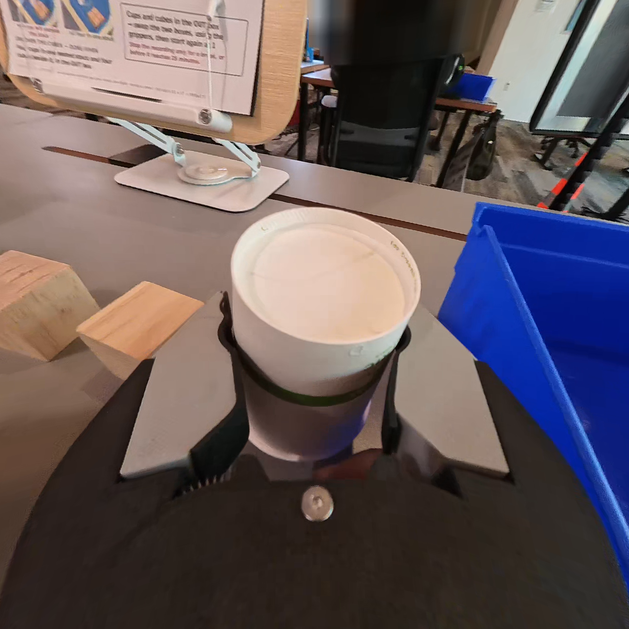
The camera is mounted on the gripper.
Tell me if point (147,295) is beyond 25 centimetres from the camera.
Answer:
no
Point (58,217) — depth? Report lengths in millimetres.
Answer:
325 millimetres
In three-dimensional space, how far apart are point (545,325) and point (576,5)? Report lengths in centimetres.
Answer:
692.3 centimetres
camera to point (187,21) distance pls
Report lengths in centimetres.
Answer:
24.6 centimetres
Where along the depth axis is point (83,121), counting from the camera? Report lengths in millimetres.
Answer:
593 millimetres
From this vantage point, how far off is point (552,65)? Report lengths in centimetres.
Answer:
439.3 centimetres
